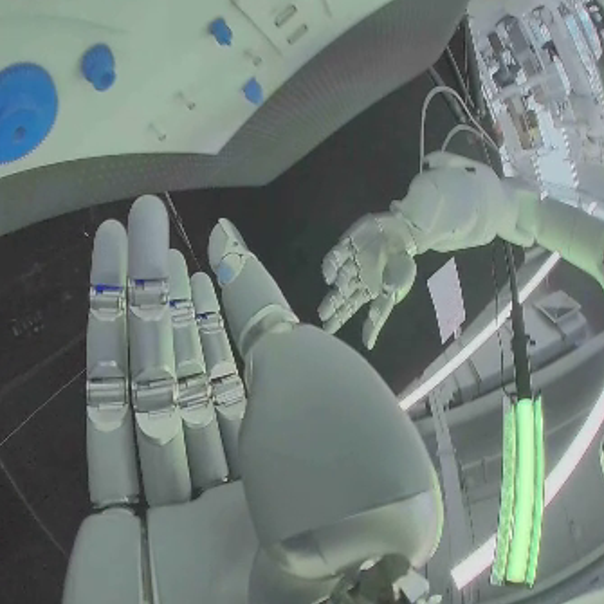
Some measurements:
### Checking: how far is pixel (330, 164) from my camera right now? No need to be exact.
94 centimeters.

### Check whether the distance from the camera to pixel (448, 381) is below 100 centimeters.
No.

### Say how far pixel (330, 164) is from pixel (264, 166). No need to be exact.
44 centimeters.

